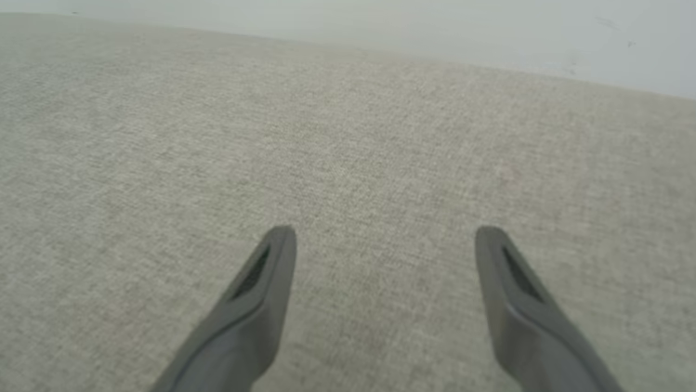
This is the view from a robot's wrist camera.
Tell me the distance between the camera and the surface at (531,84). 8.6 in
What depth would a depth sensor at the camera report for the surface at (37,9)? 27.1 in
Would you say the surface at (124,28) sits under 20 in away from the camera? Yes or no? yes
